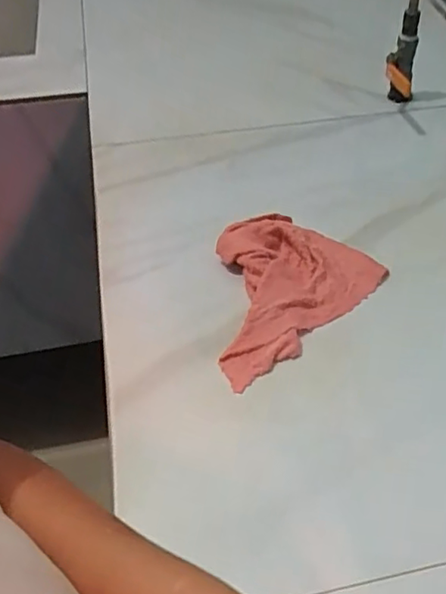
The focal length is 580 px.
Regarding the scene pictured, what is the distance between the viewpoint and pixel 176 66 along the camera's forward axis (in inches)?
43.07

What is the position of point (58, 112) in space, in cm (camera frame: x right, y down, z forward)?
(-23.5, -26.4, 90.9)

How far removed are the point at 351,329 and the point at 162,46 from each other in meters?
0.799

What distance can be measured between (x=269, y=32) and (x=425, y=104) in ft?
1.479

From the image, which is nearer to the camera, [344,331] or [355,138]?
[344,331]

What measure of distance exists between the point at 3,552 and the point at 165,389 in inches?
10.84

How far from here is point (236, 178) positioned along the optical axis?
75.9cm

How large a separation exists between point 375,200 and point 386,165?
74mm

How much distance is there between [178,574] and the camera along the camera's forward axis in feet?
0.942

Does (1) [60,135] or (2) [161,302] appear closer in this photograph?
(2) [161,302]

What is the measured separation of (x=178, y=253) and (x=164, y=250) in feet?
0.052

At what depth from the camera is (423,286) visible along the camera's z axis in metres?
0.588

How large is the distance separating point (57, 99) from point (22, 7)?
1.573ft

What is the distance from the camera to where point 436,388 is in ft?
1.635

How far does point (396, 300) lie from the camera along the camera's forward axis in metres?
0.580

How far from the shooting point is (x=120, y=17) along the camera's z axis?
1232mm

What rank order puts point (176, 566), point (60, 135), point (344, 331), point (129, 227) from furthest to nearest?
point (60, 135)
point (129, 227)
point (344, 331)
point (176, 566)

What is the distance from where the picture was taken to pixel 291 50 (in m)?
1.102

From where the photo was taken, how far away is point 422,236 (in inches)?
25.77

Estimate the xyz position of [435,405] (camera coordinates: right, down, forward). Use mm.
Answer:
(186, 95, 488)

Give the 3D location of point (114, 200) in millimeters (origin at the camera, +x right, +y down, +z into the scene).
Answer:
(-125, -112, 720)

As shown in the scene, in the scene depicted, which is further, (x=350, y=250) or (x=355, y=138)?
(x=355, y=138)

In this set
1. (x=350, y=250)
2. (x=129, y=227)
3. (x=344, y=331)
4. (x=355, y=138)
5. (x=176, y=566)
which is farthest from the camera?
(x=355, y=138)
